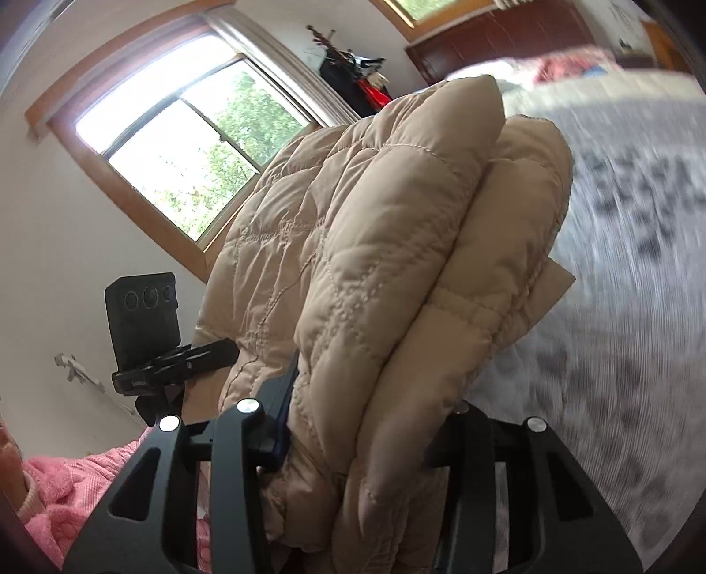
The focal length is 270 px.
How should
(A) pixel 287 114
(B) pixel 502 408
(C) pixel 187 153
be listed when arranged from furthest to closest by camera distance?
(A) pixel 287 114 > (C) pixel 187 153 > (B) pixel 502 408

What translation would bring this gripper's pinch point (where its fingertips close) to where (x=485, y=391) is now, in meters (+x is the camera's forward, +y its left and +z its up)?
(0.038, -0.093, -0.036)

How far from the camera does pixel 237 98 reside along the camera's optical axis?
1566 millimetres

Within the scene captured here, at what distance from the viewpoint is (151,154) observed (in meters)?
1.262

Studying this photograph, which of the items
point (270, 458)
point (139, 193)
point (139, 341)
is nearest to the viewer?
point (270, 458)

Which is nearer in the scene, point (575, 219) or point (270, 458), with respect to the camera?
point (270, 458)

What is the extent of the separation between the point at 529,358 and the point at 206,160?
195.0 centimetres

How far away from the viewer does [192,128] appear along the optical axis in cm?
139.7

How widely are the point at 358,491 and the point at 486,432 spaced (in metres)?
0.039

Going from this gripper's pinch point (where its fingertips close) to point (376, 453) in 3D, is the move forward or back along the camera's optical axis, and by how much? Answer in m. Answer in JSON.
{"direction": "back", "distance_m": 0.069}

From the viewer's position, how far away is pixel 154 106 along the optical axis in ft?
3.916

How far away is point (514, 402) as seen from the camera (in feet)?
0.484

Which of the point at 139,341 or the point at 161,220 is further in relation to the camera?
the point at 161,220

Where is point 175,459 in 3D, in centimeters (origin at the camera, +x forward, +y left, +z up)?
(5.0, 4.7, -4.5)

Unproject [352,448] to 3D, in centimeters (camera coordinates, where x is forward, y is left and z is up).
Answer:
(6.6, 0.0, -4.4)

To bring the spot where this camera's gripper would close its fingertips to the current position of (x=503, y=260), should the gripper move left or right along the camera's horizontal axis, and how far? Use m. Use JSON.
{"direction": "right", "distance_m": 0.038}

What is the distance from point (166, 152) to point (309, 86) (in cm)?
114.7

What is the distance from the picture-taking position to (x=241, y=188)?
1605mm

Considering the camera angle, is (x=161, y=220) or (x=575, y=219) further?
(x=161, y=220)

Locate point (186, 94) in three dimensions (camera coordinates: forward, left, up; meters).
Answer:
(1.320, 1.231, 1.444)

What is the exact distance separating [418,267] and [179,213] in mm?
1788

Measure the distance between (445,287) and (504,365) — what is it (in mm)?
143

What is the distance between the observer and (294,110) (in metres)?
1.841

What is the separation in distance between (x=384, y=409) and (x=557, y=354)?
0.155 meters

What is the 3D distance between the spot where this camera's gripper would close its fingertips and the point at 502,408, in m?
0.111

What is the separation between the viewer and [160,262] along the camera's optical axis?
124.5 cm

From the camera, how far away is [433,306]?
2.68 inches
